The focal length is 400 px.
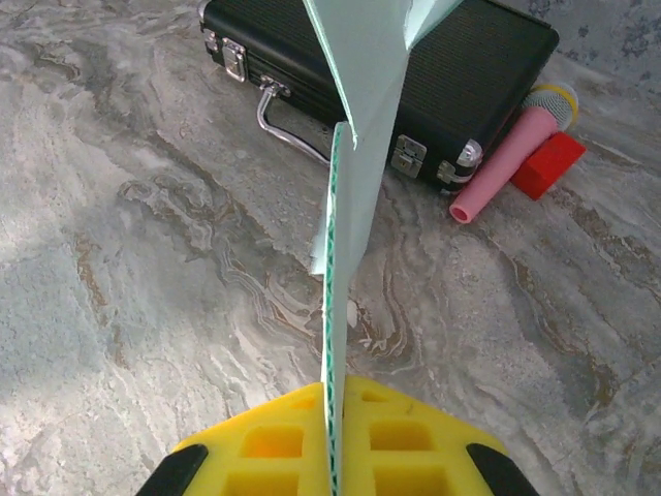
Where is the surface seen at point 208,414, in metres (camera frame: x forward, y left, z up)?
(0.274, 0.085, -0.114)

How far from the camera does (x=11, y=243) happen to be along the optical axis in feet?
1.058

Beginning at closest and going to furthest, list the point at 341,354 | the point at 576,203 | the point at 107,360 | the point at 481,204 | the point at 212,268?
the point at 341,354
the point at 107,360
the point at 212,268
the point at 481,204
the point at 576,203

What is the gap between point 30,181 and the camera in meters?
0.350

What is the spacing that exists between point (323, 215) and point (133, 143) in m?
0.194

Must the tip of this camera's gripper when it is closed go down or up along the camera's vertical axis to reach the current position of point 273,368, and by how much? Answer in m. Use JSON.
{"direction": "down", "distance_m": 0.051}

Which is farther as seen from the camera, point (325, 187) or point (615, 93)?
point (615, 93)

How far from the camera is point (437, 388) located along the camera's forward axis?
291 mm

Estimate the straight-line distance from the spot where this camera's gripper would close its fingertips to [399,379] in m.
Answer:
0.214

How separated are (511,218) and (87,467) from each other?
37.6 centimetres

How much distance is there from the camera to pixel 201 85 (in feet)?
1.363

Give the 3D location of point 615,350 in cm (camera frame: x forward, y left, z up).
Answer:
(31.2, -22.1, -8.0)

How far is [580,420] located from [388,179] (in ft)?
0.795

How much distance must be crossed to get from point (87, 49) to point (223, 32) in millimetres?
173

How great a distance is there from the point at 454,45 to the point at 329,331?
14.76 inches

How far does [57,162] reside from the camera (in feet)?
1.183

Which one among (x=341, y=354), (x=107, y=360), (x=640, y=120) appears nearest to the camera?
(x=341, y=354)

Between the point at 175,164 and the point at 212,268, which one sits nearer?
the point at 212,268

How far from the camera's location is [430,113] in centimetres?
32.6

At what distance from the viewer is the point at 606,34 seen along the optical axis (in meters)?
0.462

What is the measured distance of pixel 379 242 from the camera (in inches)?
13.54

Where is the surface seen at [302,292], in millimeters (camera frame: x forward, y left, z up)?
(318, 24, -35)

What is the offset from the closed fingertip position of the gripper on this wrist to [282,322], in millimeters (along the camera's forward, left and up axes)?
(213, 39, -21)

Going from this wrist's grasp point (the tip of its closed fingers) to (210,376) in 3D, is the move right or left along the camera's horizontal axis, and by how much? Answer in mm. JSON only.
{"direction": "left", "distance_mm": 88}

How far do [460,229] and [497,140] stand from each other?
9.9 centimetres

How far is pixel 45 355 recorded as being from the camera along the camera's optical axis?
285 mm

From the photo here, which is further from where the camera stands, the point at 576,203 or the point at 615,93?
the point at 615,93
